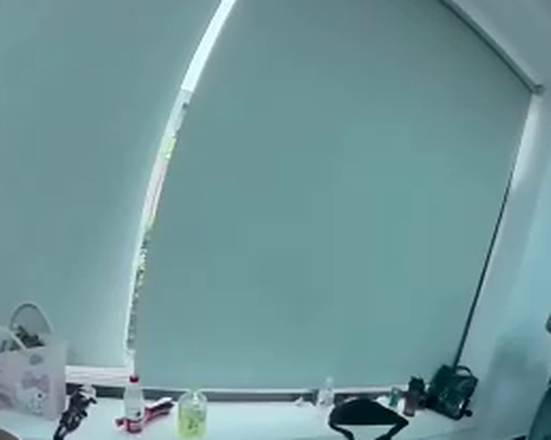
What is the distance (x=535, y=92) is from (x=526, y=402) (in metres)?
2.231

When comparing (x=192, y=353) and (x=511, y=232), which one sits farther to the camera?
(x=511, y=232)

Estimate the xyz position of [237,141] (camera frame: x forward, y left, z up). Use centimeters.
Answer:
(131.9, 14.8, 29.5)

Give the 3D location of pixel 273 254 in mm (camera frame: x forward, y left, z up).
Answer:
(1346, 11, -134)

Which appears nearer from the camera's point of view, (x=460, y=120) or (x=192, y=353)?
(x=192, y=353)

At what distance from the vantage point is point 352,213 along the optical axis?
142.8 cm

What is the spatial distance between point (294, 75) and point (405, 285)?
107.9 centimetres

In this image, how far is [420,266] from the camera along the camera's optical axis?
1.514 meters

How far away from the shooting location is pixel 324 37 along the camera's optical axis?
1390 mm

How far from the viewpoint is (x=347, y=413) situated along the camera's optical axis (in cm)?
130.6

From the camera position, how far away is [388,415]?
129.3 centimetres

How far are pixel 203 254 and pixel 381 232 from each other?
778 millimetres

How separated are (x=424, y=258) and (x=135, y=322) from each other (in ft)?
4.358

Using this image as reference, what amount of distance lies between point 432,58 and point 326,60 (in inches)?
23.20

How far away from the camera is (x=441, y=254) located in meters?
1.545

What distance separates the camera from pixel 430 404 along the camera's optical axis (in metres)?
1.445

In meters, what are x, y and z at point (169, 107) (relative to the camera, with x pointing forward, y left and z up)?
(1.262, 0.392, 0.406)

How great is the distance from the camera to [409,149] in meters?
1.493

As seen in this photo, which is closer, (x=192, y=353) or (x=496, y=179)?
(x=192, y=353)

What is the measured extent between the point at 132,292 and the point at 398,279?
3.783ft

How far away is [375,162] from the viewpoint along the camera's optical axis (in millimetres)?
1452
